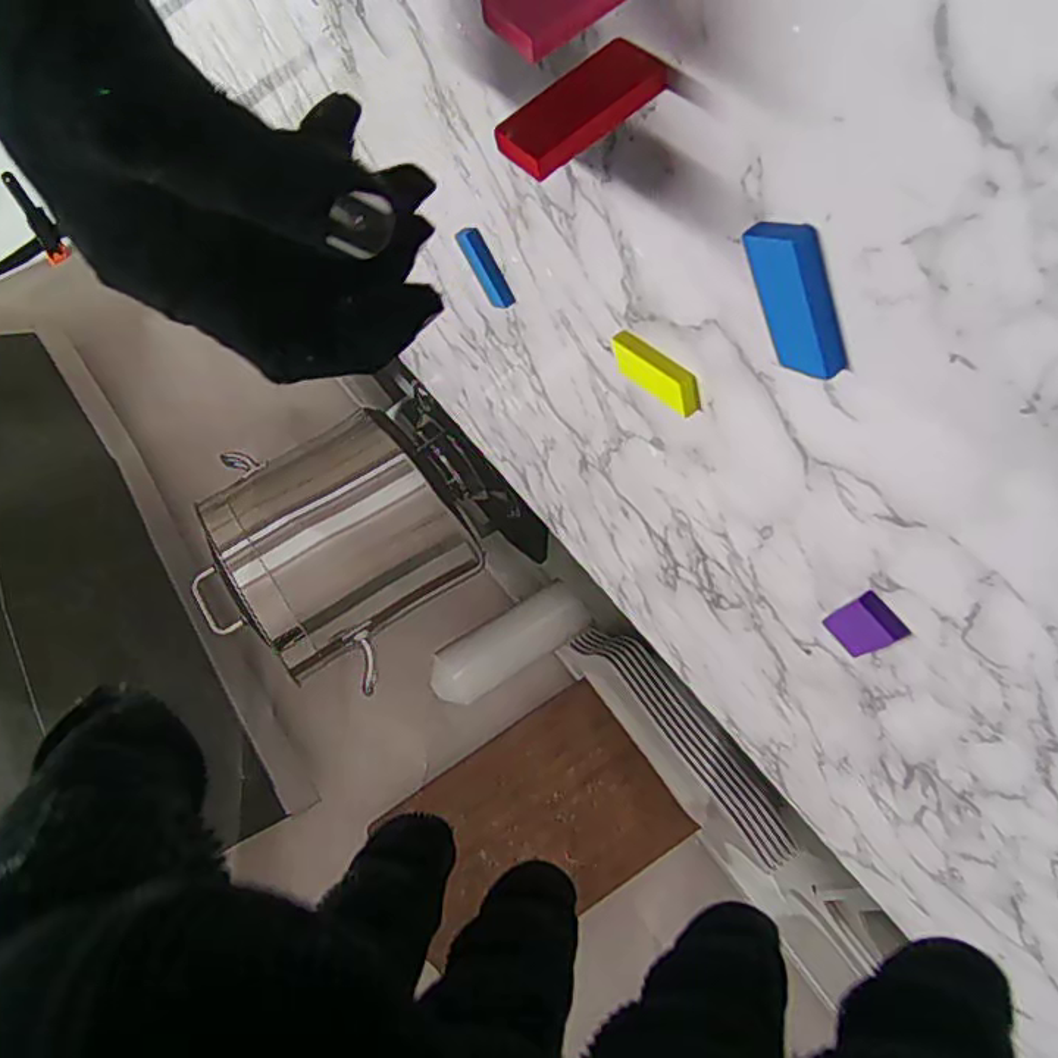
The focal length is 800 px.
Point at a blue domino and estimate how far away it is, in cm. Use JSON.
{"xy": [782, 244], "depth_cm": 20.4}
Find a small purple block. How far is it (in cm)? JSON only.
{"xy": [866, 626], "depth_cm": 30.5}
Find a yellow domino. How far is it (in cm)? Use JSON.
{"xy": [644, 365], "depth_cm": 32.5}
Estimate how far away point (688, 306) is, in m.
0.279
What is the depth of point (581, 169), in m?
0.282
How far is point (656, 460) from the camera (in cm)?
40.3
